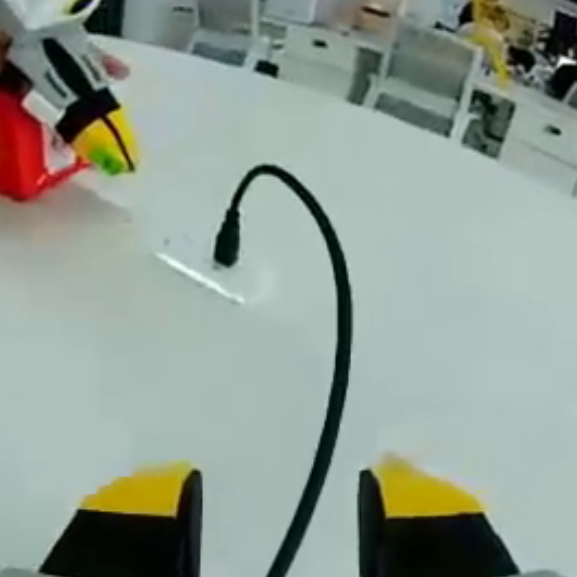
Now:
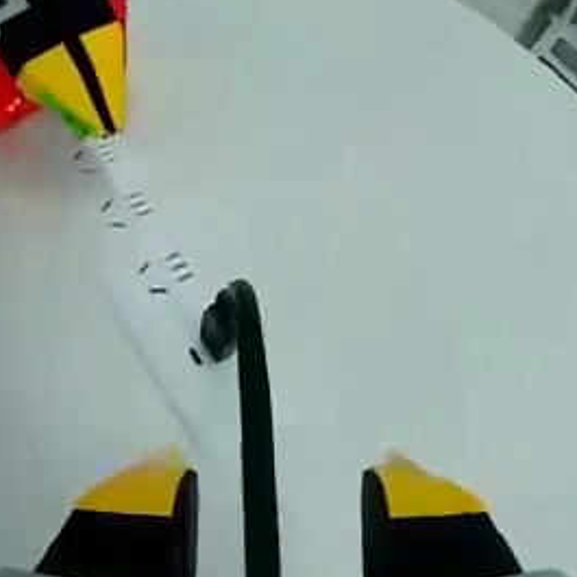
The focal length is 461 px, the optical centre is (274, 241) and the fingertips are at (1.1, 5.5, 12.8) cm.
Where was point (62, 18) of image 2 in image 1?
[96, 105]
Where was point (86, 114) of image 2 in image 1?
[119, 157]
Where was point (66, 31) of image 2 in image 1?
[100, 112]
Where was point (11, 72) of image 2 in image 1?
[67, 139]
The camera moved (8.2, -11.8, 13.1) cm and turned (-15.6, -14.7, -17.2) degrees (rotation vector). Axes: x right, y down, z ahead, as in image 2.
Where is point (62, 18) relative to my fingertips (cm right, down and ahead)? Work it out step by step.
Match in image 1: (96, 105)
Lens distortion: too large to triangulate
Depth by eye ≈ 16.3 cm
Right of the camera ≈ -9.0 cm
Down from the camera ≈ -9.5 cm
Offset = (right, down, depth) - fingertips = (-9.0, -9.5, 16.3) - (1.1, 5.5, 12.8) = (-10.1, -15.0, 3.5) cm
Is that point where the fingertips would close? no
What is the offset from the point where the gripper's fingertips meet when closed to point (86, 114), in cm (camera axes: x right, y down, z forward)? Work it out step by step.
Match in image 1: (119, 157)
Lens distortion: large, but it mostly cancels out here
Corrected for the turn = (119, 157) rotated by (15.6, 14.7, 17.2) degrees = (285, -3)
Shift in x = 285 - 86 = 199 px
Pixels from centre = 285 - 274 = 11 px
Depth = (focal length × move right - pixels from centre × move ahead) / shift = (461 × 8.2 - 11 × 13.1) / 199 = (3780.2 - 144.1) / 199 = 3636.1 / 199 = 18.3 cm
Right of the camera ≈ -8.2 cm
Down from the camera ≈ -5.6 cm
Offset = (right, down, depth) - fingertips = (-8.2, -5.6, 18.3) - (1.1, 5.5, 12.8) = (-9.3, -11.1, 5.5) cm
Is that point where the fingertips would close? no
